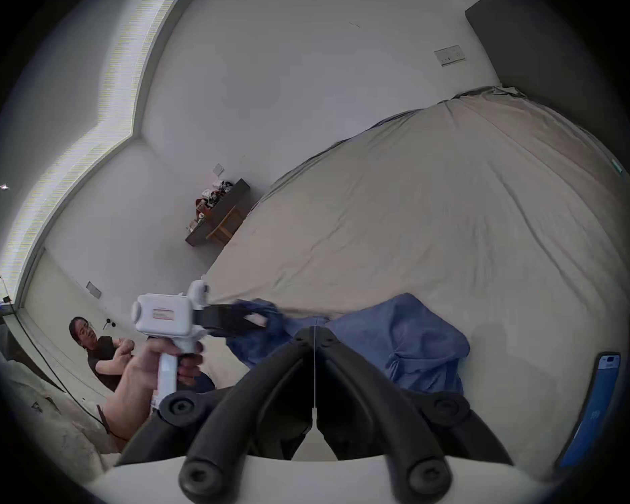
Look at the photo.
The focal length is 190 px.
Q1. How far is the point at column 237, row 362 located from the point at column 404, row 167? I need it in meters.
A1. Best guess: 0.763m.

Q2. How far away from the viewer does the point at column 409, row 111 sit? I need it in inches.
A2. The camera is 33.9in from the point at column 409, row 111.

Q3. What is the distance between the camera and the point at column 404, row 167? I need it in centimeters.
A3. Roughly 53.3cm from the viewpoint.

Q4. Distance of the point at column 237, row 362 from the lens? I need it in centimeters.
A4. Maybe 43.3cm.

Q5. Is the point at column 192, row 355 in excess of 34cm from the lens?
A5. nope

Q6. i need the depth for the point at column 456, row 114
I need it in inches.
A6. Its depth is about 21.0in.

